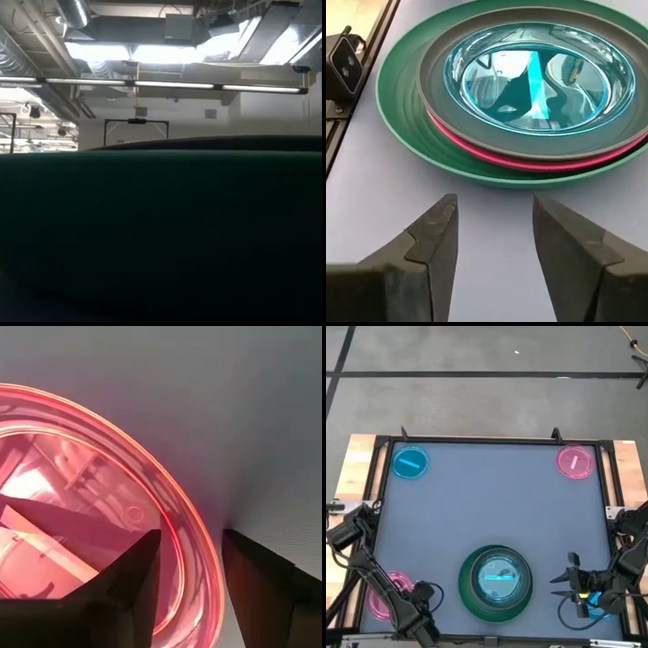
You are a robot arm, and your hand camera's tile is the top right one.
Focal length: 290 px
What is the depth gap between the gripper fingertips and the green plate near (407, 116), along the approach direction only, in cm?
15.3
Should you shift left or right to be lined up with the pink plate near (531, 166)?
right
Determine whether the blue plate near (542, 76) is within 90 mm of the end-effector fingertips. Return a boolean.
False
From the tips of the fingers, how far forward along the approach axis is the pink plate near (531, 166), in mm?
83
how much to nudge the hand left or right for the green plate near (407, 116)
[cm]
6.4 left
